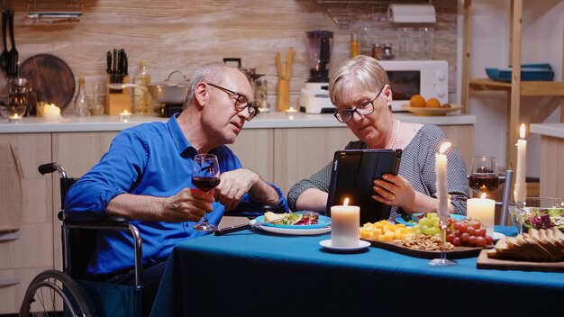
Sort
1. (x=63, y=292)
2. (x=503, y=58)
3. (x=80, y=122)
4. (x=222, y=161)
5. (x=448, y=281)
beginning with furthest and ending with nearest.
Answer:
(x=503, y=58)
(x=80, y=122)
(x=222, y=161)
(x=63, y=292)
(x=448, y=281)

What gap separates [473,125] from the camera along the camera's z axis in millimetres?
4633

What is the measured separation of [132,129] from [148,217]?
1.44ft

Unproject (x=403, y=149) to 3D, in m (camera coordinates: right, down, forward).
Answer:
(0.41, -0.03, 2.88)

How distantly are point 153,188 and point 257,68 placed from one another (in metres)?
2.41

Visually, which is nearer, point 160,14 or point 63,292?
point 63,292

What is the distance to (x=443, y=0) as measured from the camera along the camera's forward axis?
5133 mm

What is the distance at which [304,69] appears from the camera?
5.07m

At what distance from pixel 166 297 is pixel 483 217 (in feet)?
2.73

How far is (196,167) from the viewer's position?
2242 millimetres

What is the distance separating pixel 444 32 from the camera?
5.17 m

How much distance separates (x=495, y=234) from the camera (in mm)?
2166

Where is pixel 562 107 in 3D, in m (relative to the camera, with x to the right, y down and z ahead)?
(1.62, -0.29, 4.85)

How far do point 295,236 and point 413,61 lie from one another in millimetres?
2783

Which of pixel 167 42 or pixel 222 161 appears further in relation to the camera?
pixel 167 42

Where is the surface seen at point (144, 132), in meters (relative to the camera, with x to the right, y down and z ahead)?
(-0.45, -0.08, 2.73)

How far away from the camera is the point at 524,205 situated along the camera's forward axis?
2148mm

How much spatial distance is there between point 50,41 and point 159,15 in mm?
640

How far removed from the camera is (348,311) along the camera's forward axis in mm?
1946

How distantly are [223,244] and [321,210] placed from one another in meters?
0.73

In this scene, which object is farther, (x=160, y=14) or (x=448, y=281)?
(x=160, y=14)

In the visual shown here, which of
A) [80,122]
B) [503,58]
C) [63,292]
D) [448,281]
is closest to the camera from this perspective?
[448,281]

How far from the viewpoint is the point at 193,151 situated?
2791 mm
